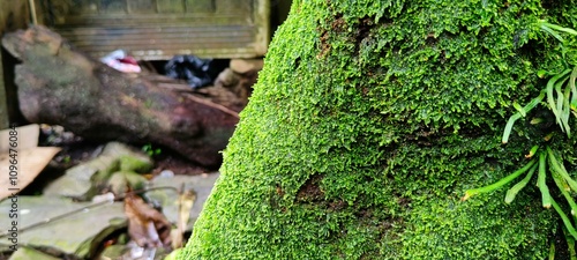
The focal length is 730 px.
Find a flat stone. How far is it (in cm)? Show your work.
Location: (98, 171)
Edges: (45, 194), (142, 153)
Size in pixels = √((142 - 45)² + (194 - 153)²) = 105 px
True size ≈ 30.5 cm
Distance from the camera = focal length · true size / size in pixels = 730 · 30.5 / 105 = 212.0 cm
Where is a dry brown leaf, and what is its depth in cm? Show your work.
Location: (145, 223)
Edges: (126, 197), (165, 246)
Size in pixels = √((165 - 126)² + (246 - 197)²) = 63 px
True size ≈ 16.3 cm
Distance from the camera = focal length · true size / size in pixels = 730 · 16.3 / 63 = 188.9 cm
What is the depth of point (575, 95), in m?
1.089
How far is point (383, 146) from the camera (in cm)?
116.5
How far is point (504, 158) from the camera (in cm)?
114.4
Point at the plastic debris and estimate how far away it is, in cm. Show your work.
Location: (194, 69)
Edges: (164, 68), (223, 69)
Size in pixels = √((223 - 164)² + (69 - 68)²) = 59 px
True size ≈ 20.8 cm
Distance from the camera = focal length · true size / size in pixels = 730 · 20.8 / 59 = 257.4 cm
